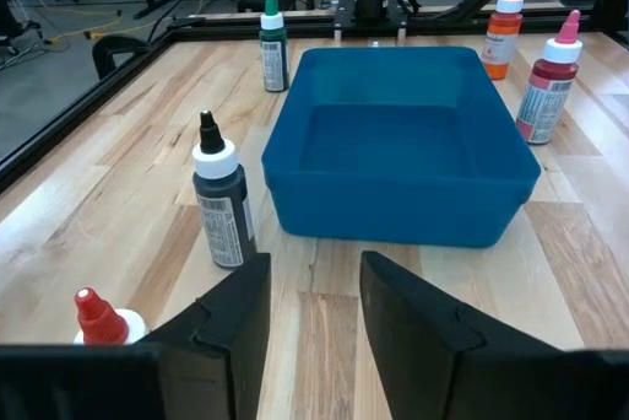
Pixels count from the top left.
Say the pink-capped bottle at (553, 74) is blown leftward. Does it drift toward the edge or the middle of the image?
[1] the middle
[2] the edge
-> [1]
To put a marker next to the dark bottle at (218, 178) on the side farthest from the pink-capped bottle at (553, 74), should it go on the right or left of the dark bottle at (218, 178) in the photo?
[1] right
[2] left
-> [2]
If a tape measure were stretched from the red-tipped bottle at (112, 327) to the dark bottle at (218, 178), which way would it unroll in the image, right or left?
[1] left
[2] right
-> [2]
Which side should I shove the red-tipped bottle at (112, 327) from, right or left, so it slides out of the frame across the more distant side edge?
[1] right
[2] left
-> [2]
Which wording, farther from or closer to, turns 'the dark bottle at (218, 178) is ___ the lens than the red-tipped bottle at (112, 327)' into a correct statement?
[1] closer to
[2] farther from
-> [2]
